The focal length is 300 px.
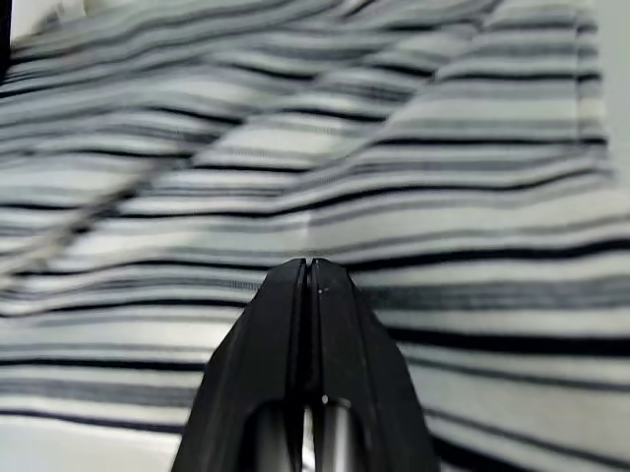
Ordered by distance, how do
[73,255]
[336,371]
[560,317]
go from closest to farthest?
[336,371], [560,317], [73,255]

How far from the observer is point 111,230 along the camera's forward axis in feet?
0.390

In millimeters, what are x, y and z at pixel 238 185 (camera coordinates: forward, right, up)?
(113, -30, 26)

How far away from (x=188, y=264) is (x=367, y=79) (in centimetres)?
9.5

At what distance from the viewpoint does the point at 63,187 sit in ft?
0.412

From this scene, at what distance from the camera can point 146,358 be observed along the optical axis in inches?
4.02

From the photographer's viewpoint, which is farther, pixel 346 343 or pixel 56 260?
pixel 56 260

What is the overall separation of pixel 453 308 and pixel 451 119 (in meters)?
0.063

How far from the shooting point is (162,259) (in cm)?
11.3

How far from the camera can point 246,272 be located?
0.104 meters

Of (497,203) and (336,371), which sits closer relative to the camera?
(336,371)

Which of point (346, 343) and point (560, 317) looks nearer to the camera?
point (346, 343)

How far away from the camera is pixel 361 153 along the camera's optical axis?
0.104 meters

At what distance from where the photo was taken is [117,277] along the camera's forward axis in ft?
0.378

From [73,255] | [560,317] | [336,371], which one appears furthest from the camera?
[73,255]

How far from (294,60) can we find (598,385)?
0.159 metres

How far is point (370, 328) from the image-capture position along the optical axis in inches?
2.50

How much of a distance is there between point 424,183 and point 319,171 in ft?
0.120

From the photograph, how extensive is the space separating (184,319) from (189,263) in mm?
20

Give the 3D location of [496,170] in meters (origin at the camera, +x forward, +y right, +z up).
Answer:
(0.093, 0.056, 0.026)

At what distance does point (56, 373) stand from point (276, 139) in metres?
0.122

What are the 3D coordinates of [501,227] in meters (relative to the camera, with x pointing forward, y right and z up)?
(0.088, 0.054, 0.008)

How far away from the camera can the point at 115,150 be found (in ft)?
0.403
